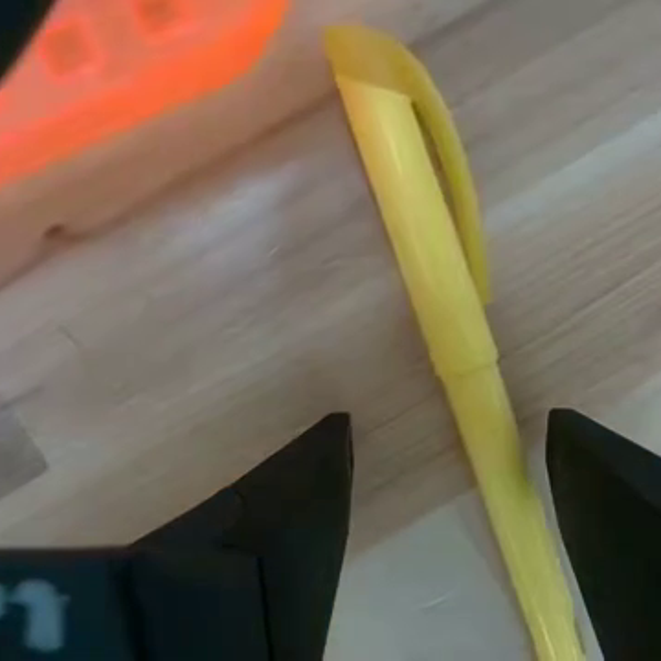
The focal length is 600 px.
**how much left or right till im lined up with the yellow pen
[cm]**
About 1.1 cm left, I think.

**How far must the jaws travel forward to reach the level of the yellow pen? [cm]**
1.5 cm ahead.

